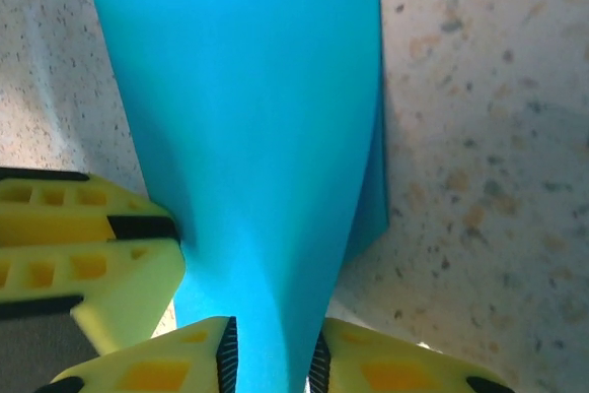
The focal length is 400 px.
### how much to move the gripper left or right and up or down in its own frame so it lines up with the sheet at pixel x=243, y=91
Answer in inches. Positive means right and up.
-0.3, 2.0

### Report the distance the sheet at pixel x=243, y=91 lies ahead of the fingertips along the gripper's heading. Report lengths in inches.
1.1

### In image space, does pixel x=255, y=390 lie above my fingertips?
no

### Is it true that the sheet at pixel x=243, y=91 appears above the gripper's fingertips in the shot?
yes

